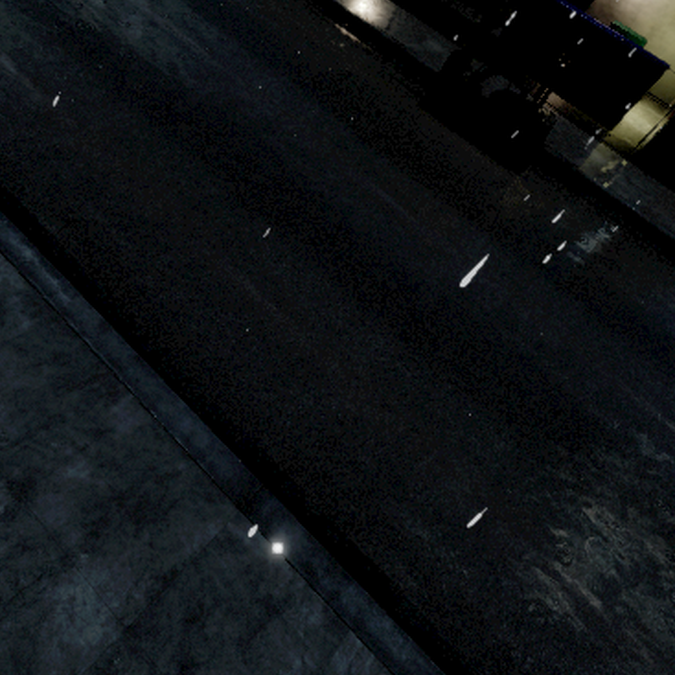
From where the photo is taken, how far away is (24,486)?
176 inches

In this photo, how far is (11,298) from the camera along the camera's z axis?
209 inches

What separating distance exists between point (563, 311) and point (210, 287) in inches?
238

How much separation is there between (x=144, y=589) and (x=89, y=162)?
5.32 metres

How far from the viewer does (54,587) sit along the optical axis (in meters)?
4.20

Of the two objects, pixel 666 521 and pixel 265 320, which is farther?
pixel 666 521

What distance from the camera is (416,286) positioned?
8.75 m

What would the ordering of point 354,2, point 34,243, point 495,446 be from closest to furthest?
1. point 34,243
2. point 495,446
3. point 354,2

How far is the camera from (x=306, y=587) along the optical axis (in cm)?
509

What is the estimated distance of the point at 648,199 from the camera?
47.0ft

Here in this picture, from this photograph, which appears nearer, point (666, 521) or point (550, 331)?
point (666, 521)

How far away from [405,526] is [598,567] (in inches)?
92.5

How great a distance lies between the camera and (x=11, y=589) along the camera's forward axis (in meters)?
4.07

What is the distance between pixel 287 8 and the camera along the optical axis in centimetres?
1349

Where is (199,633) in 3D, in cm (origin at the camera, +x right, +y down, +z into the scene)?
(-104, 212, 450)

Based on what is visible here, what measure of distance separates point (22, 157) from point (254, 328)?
3657mm

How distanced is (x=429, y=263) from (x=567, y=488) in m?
3.57

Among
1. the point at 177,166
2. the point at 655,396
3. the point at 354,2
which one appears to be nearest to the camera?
the point at 177,166

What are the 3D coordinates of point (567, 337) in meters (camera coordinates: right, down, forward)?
(3.48, -0.08, 9.64)

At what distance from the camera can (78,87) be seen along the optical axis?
26.6ft

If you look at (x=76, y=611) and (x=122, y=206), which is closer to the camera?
(x=76, y=611)

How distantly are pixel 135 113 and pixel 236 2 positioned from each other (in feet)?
19.6

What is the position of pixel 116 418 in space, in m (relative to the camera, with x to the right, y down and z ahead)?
(-1.97, 0.69, 5.13)
